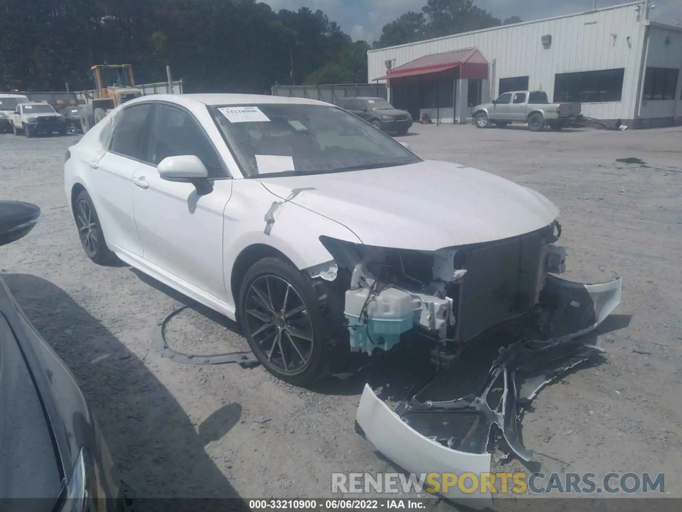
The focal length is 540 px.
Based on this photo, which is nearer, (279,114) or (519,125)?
(279,114)

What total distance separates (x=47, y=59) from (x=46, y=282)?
179 ft

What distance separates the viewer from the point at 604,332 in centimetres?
399

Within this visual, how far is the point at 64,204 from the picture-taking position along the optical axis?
8.76 metres

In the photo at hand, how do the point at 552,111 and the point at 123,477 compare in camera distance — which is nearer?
the point at 123,477

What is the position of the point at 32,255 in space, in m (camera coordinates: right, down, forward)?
(-3.46, -0.01, 6.01)

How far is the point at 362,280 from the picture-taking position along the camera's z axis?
286 cm

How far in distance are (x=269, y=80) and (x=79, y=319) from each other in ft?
223

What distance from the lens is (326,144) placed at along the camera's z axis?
13.4 feet

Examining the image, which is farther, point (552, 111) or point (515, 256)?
point (552, 111)

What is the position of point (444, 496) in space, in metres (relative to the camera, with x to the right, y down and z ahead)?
(0.48, 1.11, 2.47)

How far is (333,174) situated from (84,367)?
214 centimetres

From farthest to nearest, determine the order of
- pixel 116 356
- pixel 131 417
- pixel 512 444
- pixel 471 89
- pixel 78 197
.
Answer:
pixel 471 89 → pixel 78 197 → pixel 116 356 → pixel 131 417 → pixel 512 444

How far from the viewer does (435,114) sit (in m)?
33.5

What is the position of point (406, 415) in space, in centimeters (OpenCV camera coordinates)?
(34, 83, 278)

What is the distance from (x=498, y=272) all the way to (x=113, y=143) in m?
3.65

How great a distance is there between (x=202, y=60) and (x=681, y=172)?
59069mm

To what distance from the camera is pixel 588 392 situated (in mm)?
3248

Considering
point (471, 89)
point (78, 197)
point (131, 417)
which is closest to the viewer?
point (131, 417)

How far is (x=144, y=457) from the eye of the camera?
2789 mm

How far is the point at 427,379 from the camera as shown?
10.3 ft

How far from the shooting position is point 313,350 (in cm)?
306

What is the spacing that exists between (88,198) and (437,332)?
12.8ft
